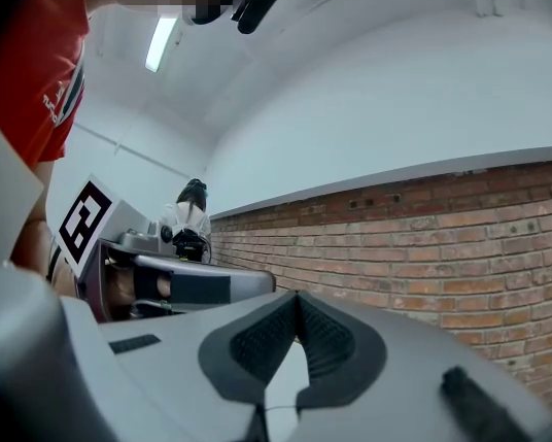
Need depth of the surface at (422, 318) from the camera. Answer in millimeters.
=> Looks like 340 mm.
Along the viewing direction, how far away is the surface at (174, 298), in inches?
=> Approximately 3.5 in.
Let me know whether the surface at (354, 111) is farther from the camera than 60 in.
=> No.
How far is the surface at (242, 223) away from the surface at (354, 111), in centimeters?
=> About 118.1 cm apart.
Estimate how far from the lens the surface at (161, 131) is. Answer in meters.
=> Roughly 2.105 m.
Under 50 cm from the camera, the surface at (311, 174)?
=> No.
